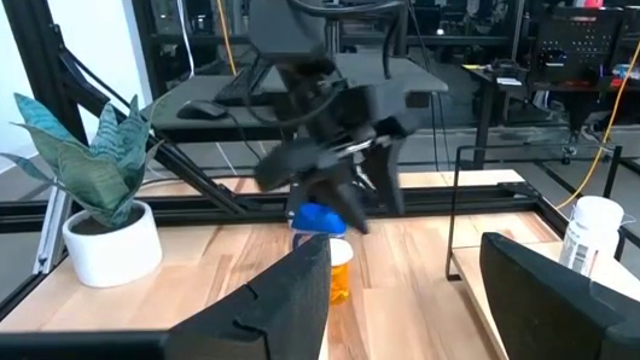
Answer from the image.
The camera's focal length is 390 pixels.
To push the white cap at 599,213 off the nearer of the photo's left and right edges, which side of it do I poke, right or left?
left
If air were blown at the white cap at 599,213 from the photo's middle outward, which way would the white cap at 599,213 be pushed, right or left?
right
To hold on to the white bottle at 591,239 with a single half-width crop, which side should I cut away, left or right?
left
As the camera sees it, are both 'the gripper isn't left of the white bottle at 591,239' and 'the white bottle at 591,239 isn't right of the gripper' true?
no
